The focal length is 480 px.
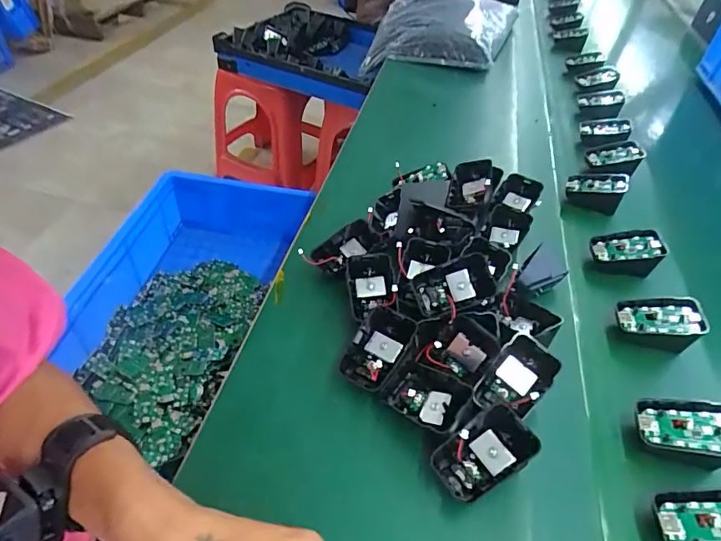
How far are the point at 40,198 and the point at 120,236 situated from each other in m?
1.028

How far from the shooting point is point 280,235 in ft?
3.556

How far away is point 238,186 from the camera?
1.037 meters

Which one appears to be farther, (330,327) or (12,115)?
(12,115)

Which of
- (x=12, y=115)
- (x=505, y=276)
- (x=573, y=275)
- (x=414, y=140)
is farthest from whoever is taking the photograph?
(x=12, y=115)

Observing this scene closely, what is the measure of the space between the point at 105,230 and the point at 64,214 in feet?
0.565

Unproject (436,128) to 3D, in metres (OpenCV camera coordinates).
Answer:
(0.159, -0.294, 0.987)

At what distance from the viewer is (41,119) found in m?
2.019

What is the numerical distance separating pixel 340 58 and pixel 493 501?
1.513 m

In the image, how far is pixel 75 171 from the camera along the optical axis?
1753mm

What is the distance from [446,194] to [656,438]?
1.003 ft

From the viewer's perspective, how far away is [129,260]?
937mm

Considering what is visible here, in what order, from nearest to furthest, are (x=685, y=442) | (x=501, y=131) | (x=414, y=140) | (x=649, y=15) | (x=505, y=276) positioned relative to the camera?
(x=685, y=442), (x=505, y=276), (x=501, y=131), (x=414, y=140), (x=649, y=15)

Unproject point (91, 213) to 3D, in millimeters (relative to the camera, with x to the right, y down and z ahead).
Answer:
(-945, -201, 1670)

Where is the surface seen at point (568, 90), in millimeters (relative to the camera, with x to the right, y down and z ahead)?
(403, -348, 920)

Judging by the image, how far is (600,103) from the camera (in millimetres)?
812

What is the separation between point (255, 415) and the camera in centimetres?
37.5

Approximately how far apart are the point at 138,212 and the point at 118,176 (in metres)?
0.921

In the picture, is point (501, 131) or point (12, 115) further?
point (12, 115)

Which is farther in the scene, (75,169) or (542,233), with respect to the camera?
(75,169)

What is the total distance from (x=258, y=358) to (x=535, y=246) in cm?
29.6

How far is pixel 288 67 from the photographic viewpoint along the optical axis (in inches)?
52.22

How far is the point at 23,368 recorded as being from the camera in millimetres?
331
